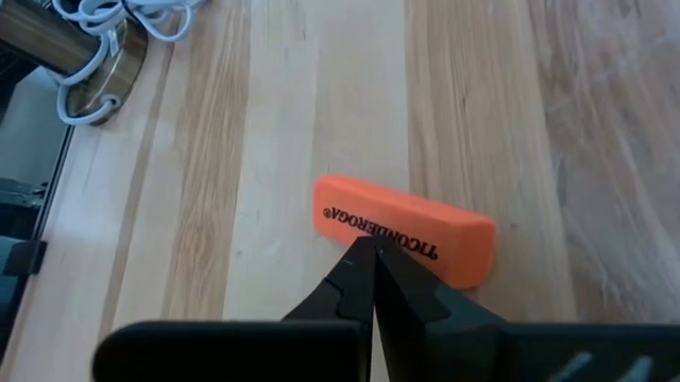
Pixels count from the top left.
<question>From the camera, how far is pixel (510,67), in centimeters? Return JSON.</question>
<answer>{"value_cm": 11.0}</answer>
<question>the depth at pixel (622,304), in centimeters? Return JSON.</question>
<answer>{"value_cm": 8.1}</answer>
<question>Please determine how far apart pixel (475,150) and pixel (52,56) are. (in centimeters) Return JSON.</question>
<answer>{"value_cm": 31.6}</answer>
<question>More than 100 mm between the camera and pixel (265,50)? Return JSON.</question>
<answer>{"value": true}</answer>
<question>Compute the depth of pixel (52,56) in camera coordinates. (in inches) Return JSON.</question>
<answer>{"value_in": 10.3}</answer>
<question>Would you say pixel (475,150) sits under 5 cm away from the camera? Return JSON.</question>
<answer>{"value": false}</answer>
